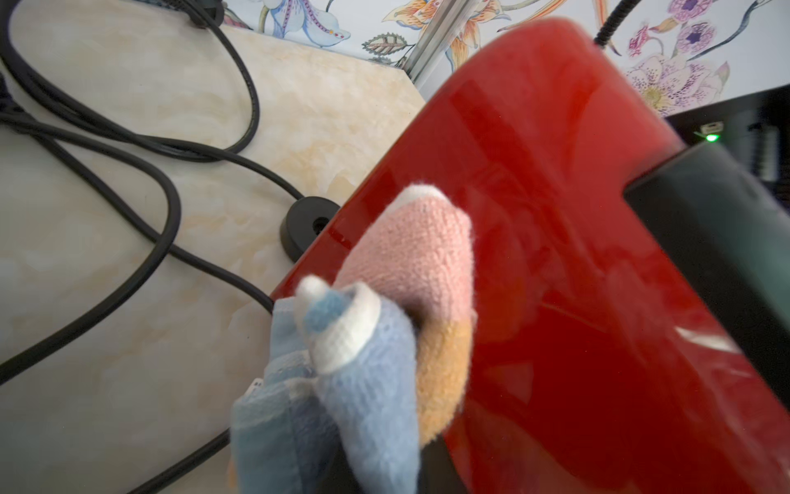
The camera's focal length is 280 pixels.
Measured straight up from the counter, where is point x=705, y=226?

7.5 inches.

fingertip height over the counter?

4.1 inches.

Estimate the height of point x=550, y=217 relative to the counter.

6.4 inches.

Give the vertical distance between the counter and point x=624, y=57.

9.1 inches.

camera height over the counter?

7.6 inches.

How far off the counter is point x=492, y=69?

6.9 inches.

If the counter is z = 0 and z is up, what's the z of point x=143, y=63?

0.0 inches.

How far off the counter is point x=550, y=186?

6.6 inches.

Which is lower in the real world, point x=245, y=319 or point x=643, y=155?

Point x=245, y=319.

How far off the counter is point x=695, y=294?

7.1 inches.

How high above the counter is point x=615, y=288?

6.5 inches.

